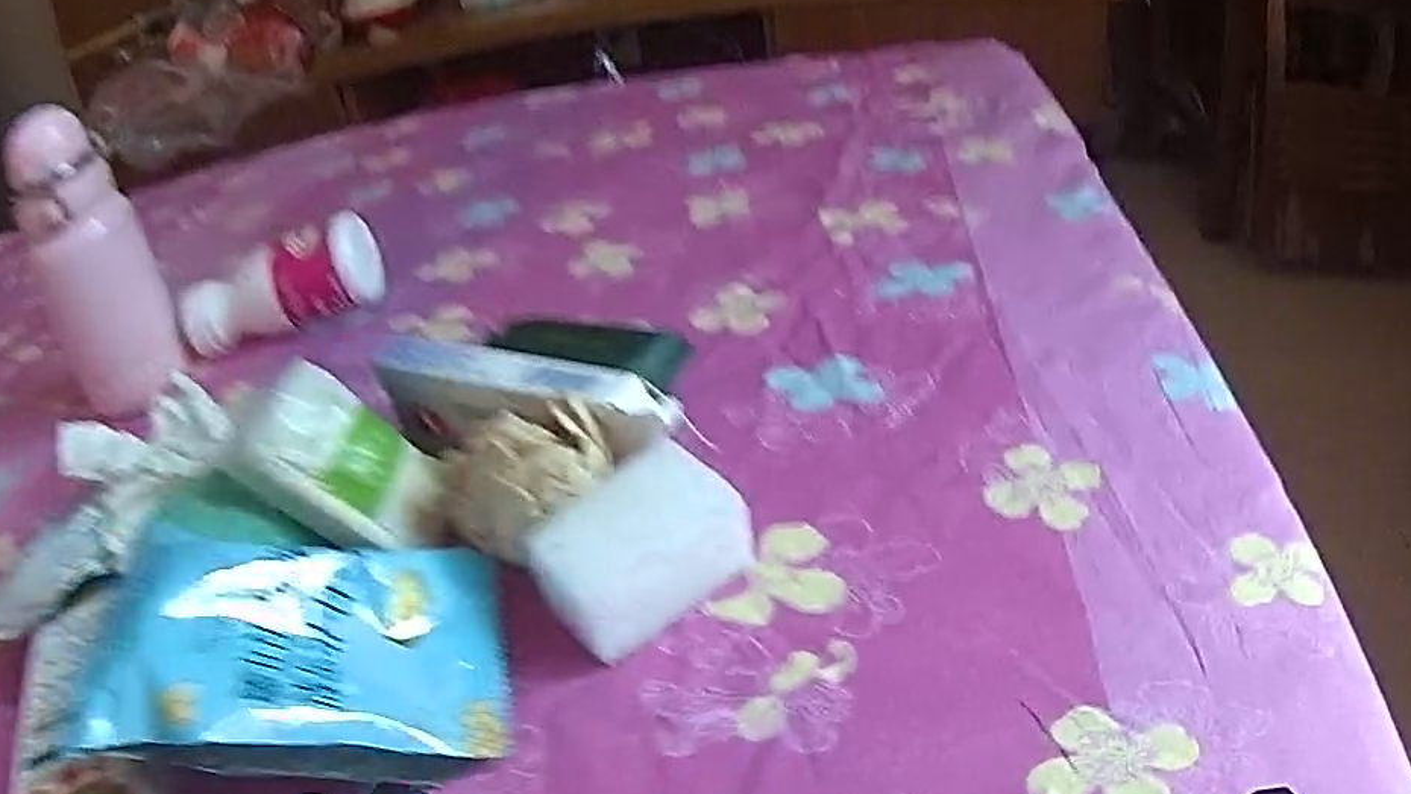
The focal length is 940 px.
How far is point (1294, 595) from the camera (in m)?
0.259
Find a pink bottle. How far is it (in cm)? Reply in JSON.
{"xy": [97, 277], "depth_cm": 34.7}
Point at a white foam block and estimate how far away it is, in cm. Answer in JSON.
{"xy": [654, 536], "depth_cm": 25.3}
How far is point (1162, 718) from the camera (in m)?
0.231
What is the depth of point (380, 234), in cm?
51.3
